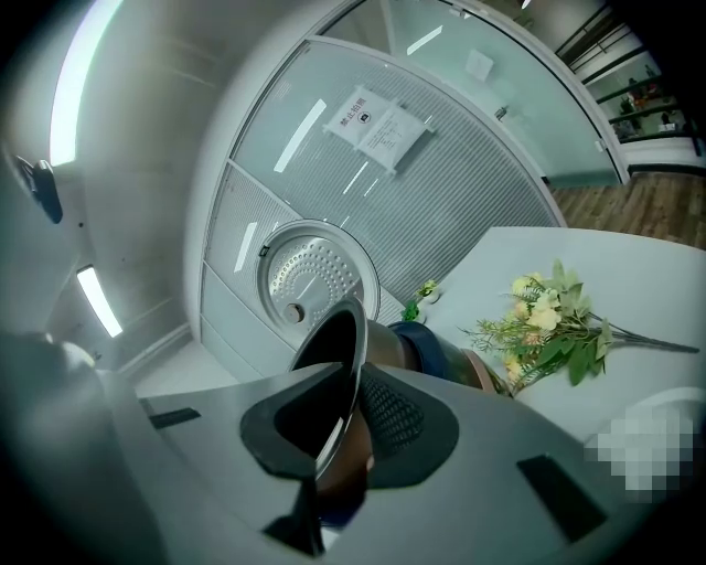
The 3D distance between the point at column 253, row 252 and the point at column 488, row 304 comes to 1.465 m.
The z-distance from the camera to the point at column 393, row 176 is 0.778 m.
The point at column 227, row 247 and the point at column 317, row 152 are 1.131 m apart.
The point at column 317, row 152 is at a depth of 0.819 m.
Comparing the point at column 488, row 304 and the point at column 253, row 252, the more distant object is the point at column 253, row 252.
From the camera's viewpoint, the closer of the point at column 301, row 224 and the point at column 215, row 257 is the point at column 301, row 224.
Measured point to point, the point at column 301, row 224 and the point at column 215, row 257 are 1.721 m apart.
